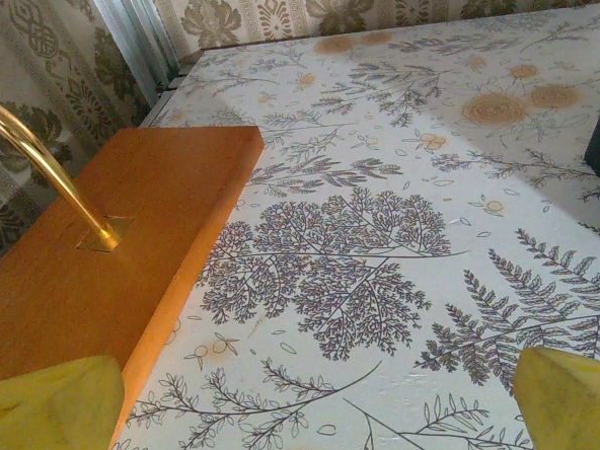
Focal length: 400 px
Could you check if the point at (82, 342) is closer to the camera than 75 mm? -> No
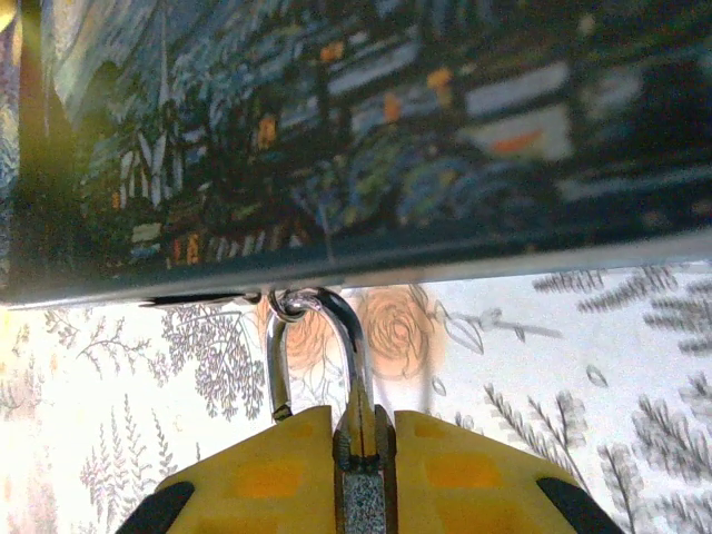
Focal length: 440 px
Could you check if the point at (589, 369) is closer to the camera than 200 mm? -> Yes
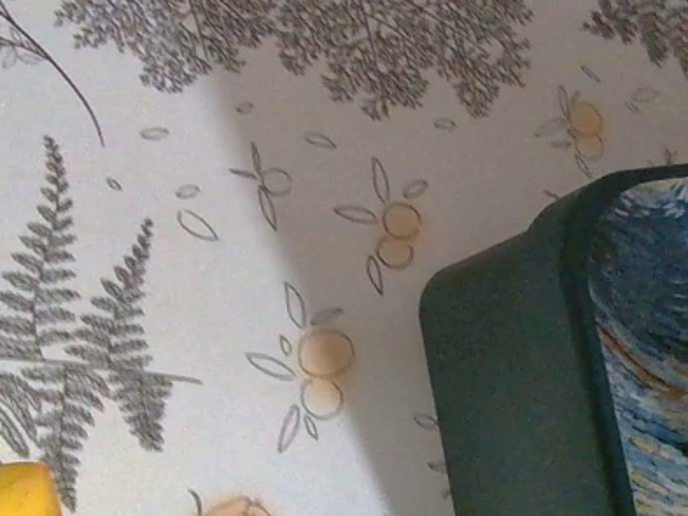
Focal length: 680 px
Could you check if the point at (326, 161) is closer to the camera than 200 mm? -> Yes
